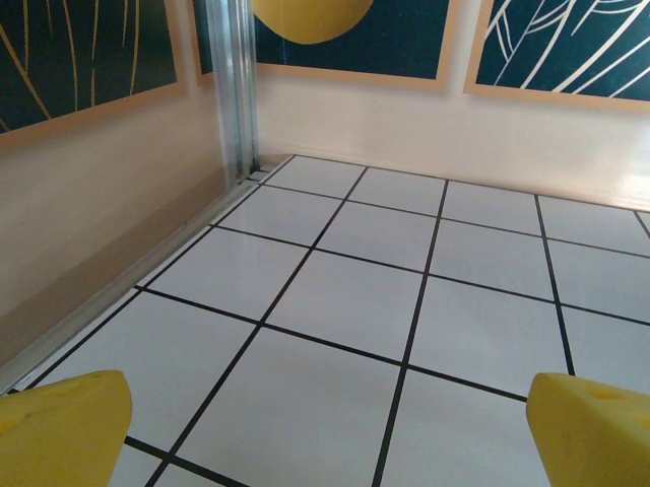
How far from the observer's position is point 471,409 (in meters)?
0.226

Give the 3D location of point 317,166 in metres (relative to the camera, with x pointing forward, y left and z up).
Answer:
(0.508, 0.007, 0.100)

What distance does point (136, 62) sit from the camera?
0.363 m

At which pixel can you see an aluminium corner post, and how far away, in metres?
(234, 81), 0.486 metres

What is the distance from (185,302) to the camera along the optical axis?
29.3cm

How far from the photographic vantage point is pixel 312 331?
273 mm

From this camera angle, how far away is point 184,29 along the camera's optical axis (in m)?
0.413

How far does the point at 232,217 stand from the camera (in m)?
0.398

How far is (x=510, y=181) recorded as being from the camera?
0.465m

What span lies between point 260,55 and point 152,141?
182mm

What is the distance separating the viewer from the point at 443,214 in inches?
16.36

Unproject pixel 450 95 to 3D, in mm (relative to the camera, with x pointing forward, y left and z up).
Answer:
(442, -141, 166)

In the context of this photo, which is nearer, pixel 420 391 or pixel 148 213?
pixel 420 391

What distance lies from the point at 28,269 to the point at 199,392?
7.14 inches

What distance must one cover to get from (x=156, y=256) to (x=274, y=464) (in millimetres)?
222

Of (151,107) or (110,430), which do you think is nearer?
(110,430)

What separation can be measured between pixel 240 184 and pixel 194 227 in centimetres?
15.7

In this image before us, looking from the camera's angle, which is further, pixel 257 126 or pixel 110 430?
pixel 257 126
